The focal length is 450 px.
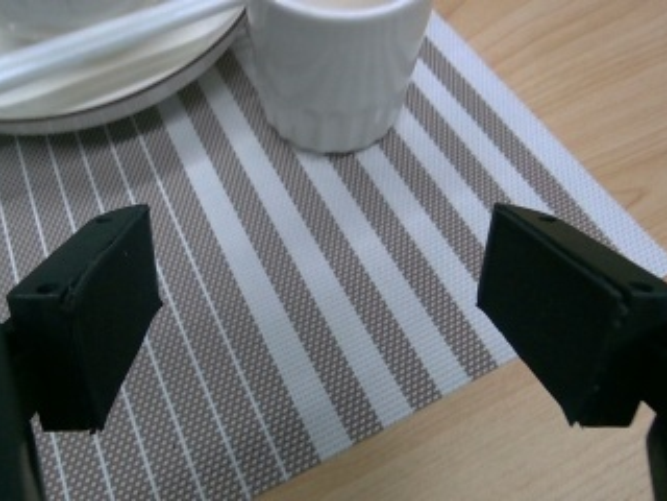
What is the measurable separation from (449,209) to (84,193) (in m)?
0.15

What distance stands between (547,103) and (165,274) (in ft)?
0.60

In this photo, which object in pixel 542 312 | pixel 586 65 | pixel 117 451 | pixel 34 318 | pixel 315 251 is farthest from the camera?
pixel 586 65

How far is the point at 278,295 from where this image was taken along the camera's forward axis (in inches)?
6.53

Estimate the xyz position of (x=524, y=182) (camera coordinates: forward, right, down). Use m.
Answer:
(0.194, 0.078, -0.028)

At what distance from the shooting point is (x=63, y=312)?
66mm

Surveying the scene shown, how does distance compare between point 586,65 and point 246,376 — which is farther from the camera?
point 586,65

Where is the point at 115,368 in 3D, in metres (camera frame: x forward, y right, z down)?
(0.081, -0.041, 0.022)

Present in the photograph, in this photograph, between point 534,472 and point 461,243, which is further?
point 461,243

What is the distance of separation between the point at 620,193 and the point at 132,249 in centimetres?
19.0

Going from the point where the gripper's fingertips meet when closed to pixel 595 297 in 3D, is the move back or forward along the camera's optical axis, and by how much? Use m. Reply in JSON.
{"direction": "back", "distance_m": 0.028}

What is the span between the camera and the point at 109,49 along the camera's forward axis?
0.17 metres

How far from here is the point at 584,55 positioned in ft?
0.76

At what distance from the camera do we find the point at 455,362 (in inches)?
6.26

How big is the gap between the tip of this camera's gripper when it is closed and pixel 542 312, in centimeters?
5.1

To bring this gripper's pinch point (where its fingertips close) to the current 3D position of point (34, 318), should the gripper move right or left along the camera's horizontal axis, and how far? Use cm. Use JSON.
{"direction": "left", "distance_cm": 4.1}

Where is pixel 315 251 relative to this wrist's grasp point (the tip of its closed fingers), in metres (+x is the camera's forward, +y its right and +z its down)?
(0.067, -0.002, 0.005)

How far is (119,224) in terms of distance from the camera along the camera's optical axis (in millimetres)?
89

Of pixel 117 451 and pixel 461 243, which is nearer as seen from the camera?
pixel 117 451

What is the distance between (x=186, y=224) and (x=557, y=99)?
0.576ft

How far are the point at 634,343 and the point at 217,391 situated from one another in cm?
11.8

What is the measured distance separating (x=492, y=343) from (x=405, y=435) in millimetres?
45

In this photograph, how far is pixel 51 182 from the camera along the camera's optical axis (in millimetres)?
182

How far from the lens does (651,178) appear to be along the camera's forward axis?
199 millimetres

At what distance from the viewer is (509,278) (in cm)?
10.2

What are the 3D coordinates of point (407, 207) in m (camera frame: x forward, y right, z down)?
(0.185, 0.029, -0.017)

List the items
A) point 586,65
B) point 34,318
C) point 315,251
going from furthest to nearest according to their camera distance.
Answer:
1. point 586,65
2. point 315,251
3. point 34,318
